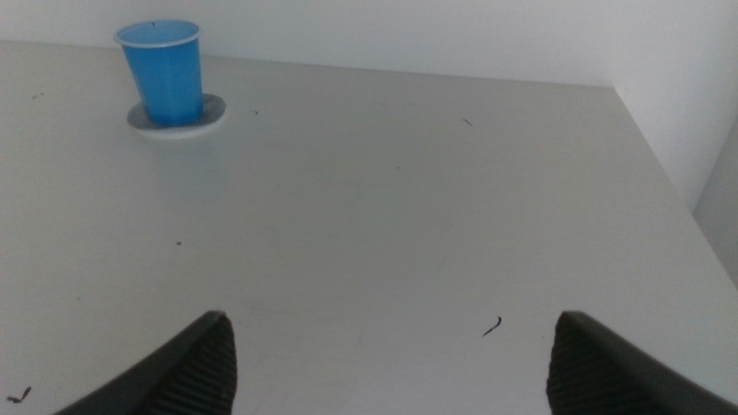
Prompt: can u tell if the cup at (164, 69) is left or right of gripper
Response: Left.

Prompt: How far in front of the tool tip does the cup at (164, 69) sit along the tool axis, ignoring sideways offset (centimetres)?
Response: Roughly 36.0 centimetres.

